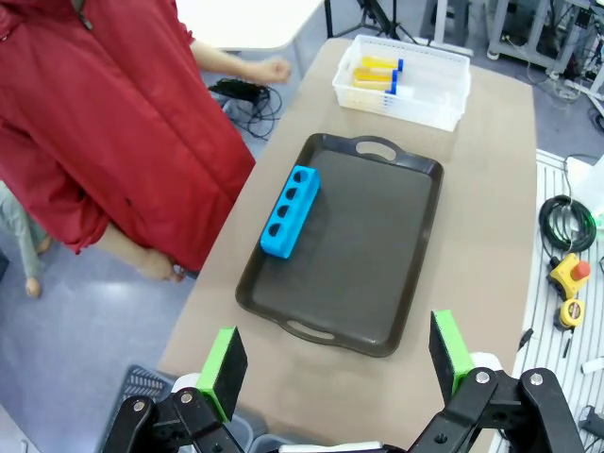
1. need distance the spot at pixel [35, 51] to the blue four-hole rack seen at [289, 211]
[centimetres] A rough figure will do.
51
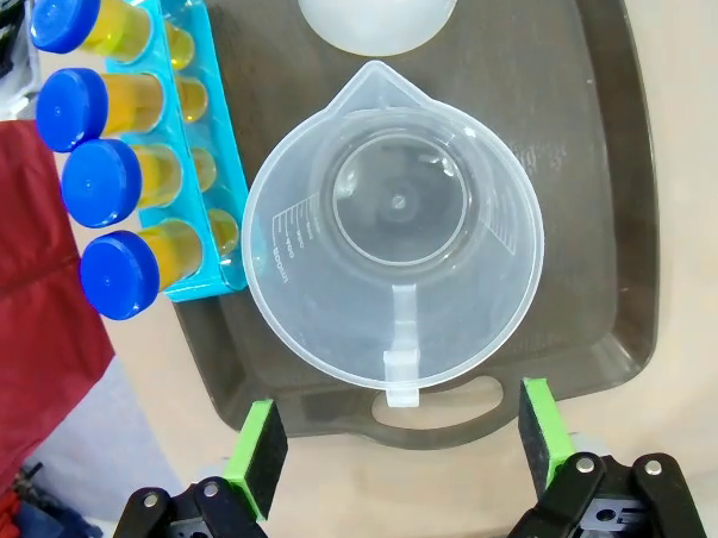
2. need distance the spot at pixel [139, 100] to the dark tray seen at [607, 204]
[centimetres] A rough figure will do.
25
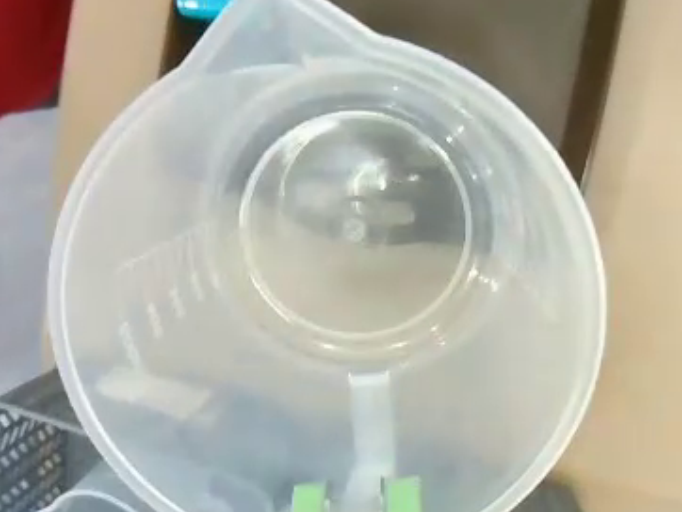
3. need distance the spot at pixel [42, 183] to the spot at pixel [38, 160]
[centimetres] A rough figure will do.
6
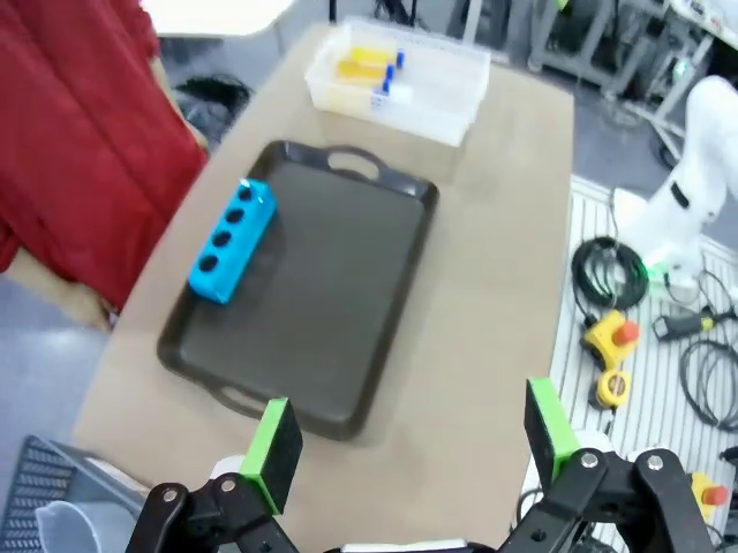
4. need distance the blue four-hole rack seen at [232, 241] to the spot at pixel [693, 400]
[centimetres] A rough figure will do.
88
